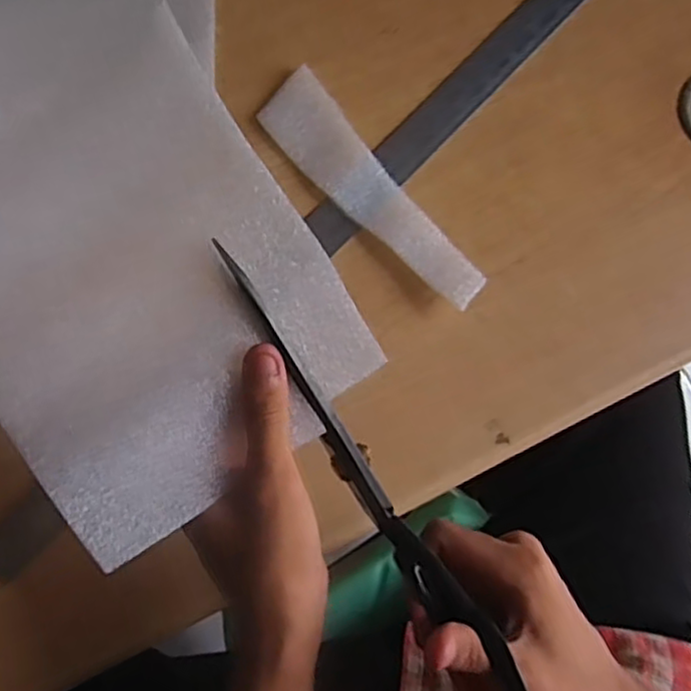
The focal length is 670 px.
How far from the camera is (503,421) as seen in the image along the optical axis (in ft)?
1.349

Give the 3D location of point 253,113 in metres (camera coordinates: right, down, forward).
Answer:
(-0.061, -0.153, 0.433)

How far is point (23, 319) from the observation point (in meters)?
0.279

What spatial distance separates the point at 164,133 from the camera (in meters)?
0.277

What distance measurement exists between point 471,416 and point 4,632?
29.4 centimetres

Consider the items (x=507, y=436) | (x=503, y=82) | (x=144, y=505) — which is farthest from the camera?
(x=503, y=82)

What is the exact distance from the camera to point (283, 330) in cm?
30.2

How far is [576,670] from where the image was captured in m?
0.301

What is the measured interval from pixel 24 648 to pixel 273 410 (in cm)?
22.4

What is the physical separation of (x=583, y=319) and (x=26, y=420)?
321mm

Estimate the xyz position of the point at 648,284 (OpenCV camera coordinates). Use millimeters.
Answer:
(183, -39, 438)

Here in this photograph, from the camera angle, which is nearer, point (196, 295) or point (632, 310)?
point (196, 295)

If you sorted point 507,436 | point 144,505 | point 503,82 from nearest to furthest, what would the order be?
point 144,505 → point 507,436 → point 503,82

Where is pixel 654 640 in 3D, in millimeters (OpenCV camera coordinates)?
(196, 189, 473)

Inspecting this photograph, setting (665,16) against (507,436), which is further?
(665,16)

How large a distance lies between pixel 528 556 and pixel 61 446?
20.9 centimetres

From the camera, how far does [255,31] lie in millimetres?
442

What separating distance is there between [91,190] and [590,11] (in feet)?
1.187

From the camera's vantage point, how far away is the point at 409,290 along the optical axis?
423 millimetres

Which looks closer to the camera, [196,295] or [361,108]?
[196,295]

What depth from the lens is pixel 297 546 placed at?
10.78 inches

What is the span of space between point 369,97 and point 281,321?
8.27 inches

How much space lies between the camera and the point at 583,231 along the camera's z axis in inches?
17.19
